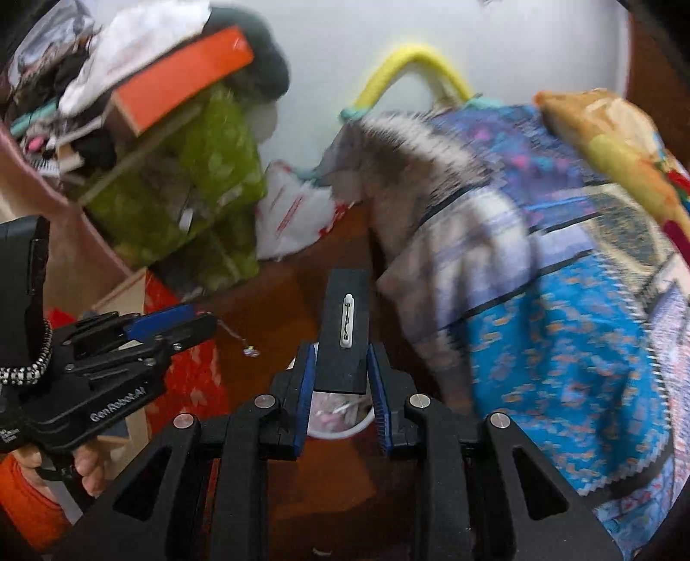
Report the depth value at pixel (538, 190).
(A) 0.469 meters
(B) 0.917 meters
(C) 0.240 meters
(C)

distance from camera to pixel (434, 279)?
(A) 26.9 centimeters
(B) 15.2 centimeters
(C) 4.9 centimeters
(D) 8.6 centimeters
(A)

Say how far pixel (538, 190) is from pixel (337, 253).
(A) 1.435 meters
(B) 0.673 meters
(B)

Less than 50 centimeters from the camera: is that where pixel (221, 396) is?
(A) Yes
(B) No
(B)

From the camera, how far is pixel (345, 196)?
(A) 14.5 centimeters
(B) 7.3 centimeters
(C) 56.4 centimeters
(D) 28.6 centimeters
(C)

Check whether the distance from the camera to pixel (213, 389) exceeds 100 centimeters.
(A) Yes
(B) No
(B)

